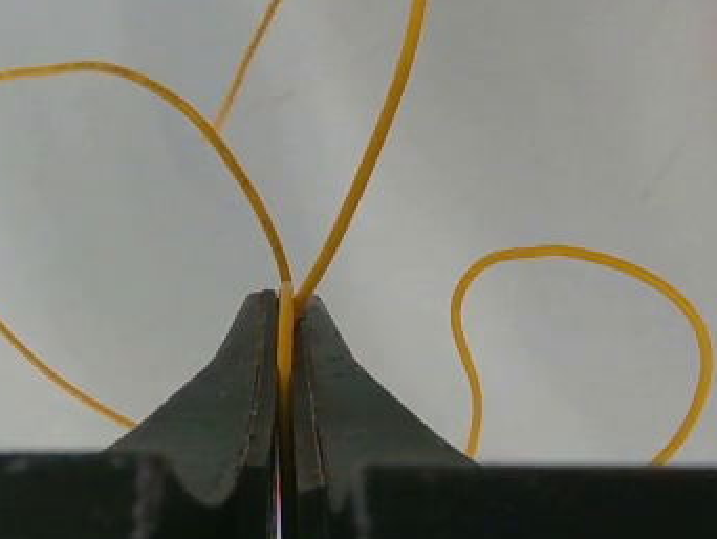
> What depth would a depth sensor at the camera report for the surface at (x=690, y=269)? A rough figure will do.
33 cm or so.
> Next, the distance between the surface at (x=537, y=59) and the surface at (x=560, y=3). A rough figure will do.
Estimated: 2 cm.
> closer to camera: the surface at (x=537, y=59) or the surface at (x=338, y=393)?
The surface at (x=338, y=393) is nearer.
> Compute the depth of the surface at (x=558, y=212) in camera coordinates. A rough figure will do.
The depth is 33 cm.
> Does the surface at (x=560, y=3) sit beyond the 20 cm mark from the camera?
yes
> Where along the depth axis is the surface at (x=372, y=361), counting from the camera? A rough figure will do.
I'd say 36 cm.
